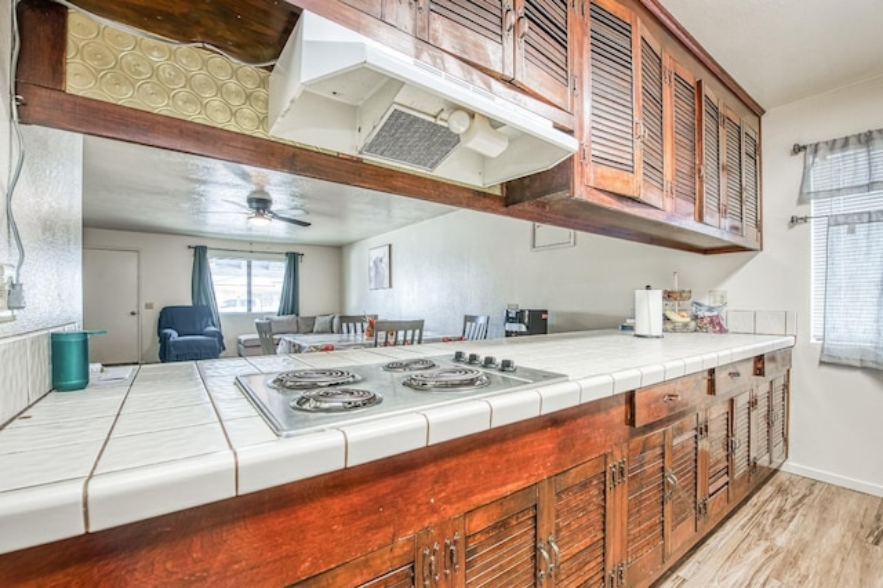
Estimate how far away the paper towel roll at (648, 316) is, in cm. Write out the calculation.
Edge pixels: (649, 288), (648, 337)
Actual span ~ 28.2 cm
Apparent span = sqrt((649 - 648)**2 + (337 - 288)**2) = 49 px
Focal length ~ 400 px
Depth = focal length * actual span / apparent span = 400 * 28.2 / 49 = 230.2 cm
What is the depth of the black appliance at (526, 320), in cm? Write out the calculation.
Edge pixels: (504, 322), (548, 324)
Actual span ~ 38.4 cm
Apparent span = sqrt((548 - 504)**2 + (324 - 322)**2) = 44 px
Depth = focal length * actual span / apparent span = 400 * 38.4 / 44 = 349.1 cm
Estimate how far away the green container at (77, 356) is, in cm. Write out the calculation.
Edge pixels: (77, 330), (77, 390)
Actual span ~ 14.1 cm
Apparent span = 390 - 330 = 60 px
Depth = focal length * actual span / apparent span = 400 * 14.1 / 60 = 94.0 cm
